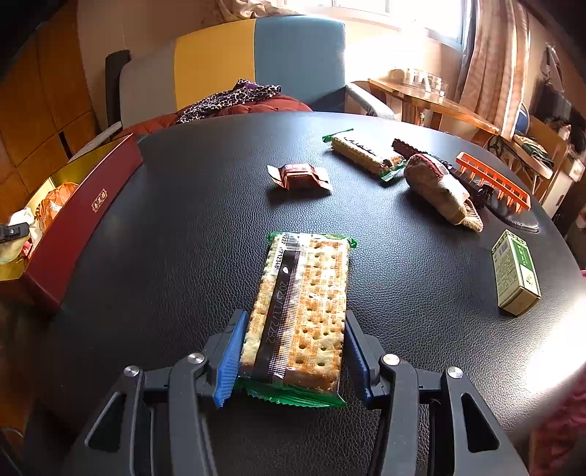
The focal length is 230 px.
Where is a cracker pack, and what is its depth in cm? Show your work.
Position in the image: (303, 303)
Edge pixels: (254, 304), (345, 317)
Span in the image = √((345 − 254)² + (317 − 304)²) = 92 px
True span ≈ 4.7 cm
Depth = focal length × true span ÷ span in the image = 230 × 4.7 ÷ 92 = 11.8 cm
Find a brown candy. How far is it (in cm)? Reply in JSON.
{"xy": [299, 177], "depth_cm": 19.9}
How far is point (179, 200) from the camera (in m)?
0.209
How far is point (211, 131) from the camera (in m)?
0.339
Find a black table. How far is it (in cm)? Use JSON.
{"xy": [182, 204], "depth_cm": 20.4}
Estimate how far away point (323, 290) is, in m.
0.115
